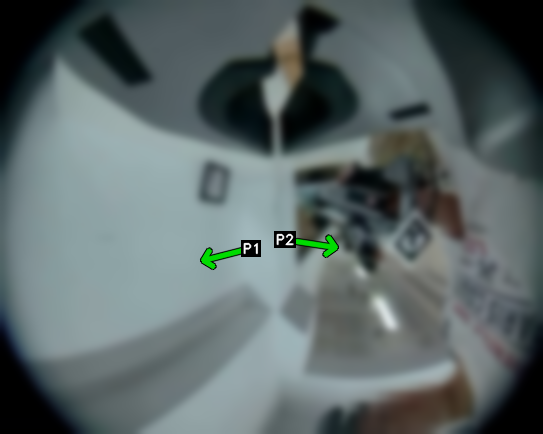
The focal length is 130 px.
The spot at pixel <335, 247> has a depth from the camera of 443.9 cm.
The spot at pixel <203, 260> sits 44.3 cm from the camera.
